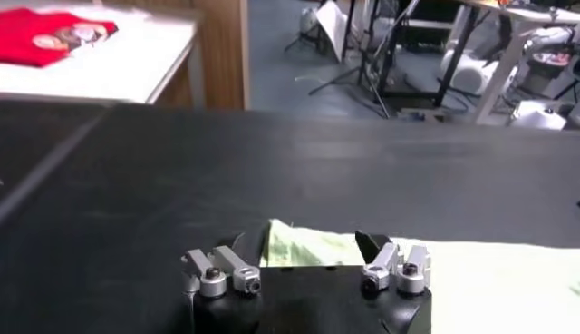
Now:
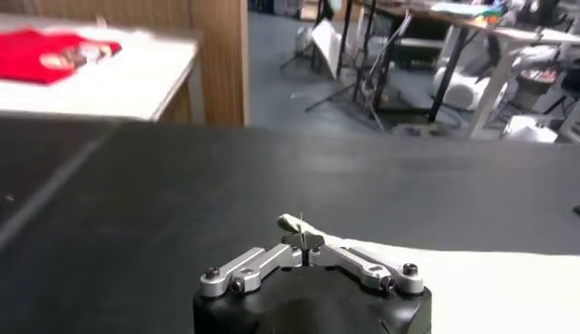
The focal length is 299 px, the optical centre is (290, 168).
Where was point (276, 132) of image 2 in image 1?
[274, 117]
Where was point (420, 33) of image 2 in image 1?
[429, 13]
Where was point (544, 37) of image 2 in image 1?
[559, 17]
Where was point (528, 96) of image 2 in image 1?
[539, 80]
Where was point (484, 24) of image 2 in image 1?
[495, 4]
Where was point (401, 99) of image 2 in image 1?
[406, 83]
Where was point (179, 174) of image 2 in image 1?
[173, 160]
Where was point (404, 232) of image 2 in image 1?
[401, 222]
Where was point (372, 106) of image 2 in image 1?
[377, 90]
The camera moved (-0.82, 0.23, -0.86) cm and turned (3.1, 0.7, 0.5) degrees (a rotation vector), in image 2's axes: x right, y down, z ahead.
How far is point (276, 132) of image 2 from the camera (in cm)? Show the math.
Same point in image 1: (274, 117)
Lens distortion: small
Without the rotation = (274, 117) rotated by (-3.1, -0.7, -0.5) degrees = (270, 134)
Shift in x = 270 - 276 = -6 px, too small to triangulate
Estimated depth: about 40.5 cm
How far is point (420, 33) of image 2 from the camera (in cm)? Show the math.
Same point in image 1: (429, 13)
Lens distortion: small
Without the rotation = (429, 13) rotated by (-3.1, -0.7, -0.5) degrees = (420, 33)
Shift in x = 420 - 420 = 0 px, too small to triangulate
Estimated depth: about 345.0 cm
